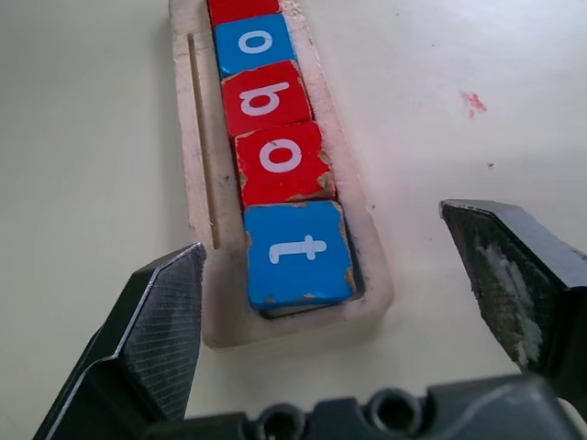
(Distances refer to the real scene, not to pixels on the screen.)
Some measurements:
What's the as-the-crow-flies distance from point [280, 81] to point [503, 70]? -> 100 millimeters
Where in the image do you see the wooden tray, and how far from the camera (in mm)? -> [197, 197], 126 millimeters
Point to any letter blocks. -> [276, 161]
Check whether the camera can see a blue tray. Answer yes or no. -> no
